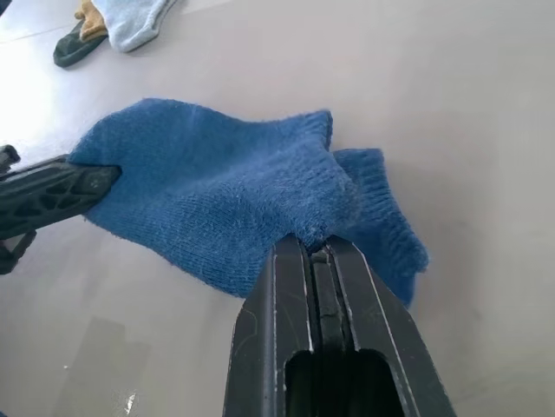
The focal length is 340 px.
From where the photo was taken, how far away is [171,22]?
1.115ft

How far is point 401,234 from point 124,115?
13.9 centimetres

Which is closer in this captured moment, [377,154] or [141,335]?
[377,154]

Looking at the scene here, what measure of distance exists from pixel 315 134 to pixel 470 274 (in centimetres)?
8.5

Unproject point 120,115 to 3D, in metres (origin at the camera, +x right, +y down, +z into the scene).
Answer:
(-0.076, -0.046, 0.167)

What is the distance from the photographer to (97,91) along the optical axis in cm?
34.2

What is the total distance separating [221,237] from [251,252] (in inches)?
0.63

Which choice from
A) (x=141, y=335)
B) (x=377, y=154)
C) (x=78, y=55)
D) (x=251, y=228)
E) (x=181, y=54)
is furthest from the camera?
(x=78, y=55)

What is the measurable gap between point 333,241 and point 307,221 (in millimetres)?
10

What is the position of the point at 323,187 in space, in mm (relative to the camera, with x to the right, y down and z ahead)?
(14, -6, 100)

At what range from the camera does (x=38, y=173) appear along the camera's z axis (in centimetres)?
17.5

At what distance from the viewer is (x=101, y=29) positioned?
0.382 metres

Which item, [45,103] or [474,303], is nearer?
[474,303]

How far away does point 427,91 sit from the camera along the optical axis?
0.605 ft

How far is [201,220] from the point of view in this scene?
0.132m

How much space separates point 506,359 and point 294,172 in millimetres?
103

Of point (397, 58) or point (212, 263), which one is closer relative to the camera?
point (212, 263)

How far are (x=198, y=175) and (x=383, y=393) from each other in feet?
0.402

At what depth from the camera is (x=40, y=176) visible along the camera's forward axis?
0.174m

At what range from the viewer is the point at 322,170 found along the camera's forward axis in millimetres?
106

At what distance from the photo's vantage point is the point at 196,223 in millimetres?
132

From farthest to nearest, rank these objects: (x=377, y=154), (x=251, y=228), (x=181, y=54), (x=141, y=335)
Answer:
(x=181, y=54) > (x=141, y=335) > (x=377, y=154) > (x=251, y=228)

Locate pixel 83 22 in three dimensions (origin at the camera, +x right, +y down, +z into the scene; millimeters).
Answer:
(-229, -225, 404)
